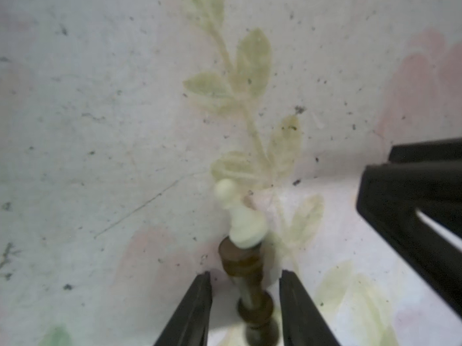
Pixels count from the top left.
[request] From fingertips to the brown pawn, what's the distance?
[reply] 0.016 metres from the fingertips.
